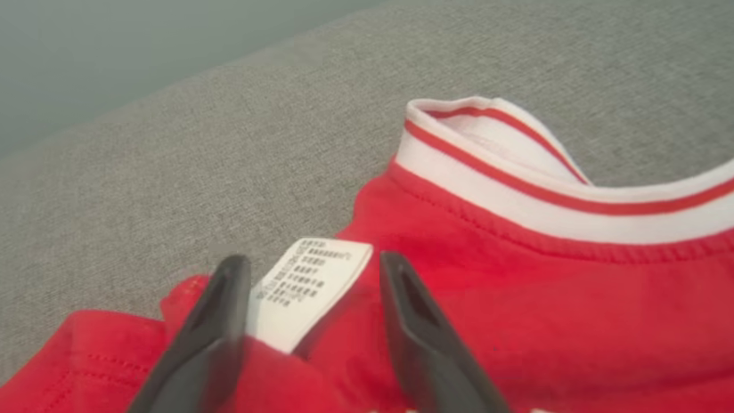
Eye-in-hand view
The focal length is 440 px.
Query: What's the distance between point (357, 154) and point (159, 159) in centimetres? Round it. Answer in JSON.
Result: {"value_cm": 10}
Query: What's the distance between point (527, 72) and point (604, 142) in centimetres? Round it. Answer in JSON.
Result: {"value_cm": 6}
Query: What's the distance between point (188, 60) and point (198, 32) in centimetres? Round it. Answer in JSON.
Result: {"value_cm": 3}
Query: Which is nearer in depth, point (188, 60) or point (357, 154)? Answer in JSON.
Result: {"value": "point (357, 154)"}
